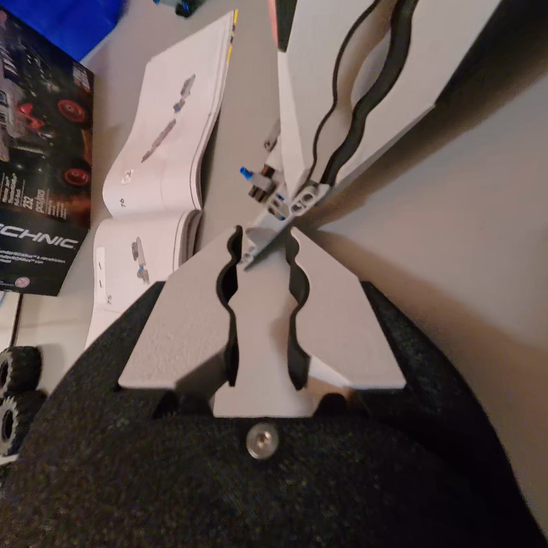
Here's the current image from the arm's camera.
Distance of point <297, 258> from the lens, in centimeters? 10.8 centimeters or so.
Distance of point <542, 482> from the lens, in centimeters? 10.3 centimeters or so.
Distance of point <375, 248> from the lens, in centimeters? 14.1 centimeters or so.
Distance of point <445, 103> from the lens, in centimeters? 13.4 centimeters or so.
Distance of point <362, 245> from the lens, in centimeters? 14.5 centimeters or so.
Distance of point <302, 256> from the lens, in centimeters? 11.0 centimeters or so.
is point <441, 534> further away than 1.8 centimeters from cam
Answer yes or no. yes
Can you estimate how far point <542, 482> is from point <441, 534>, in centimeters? Just about 9.8 centimeters.
